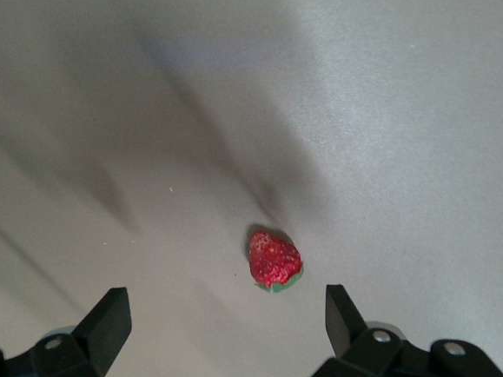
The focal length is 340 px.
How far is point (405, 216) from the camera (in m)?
0.197
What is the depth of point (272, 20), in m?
0.166
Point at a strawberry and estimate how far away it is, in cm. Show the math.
Position in the image: (275, 261)
Edges: (249, 253), (300, 276)
Size in pixels = sqrt((300 - 249)^2 + (276 - 253)^2) = 56 px
Real size ≈ 3.3 cm
Distance = focal length * real size / size in pixels = 340 * 3.3 / 56 = 20.0 cm
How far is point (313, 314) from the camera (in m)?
0.224
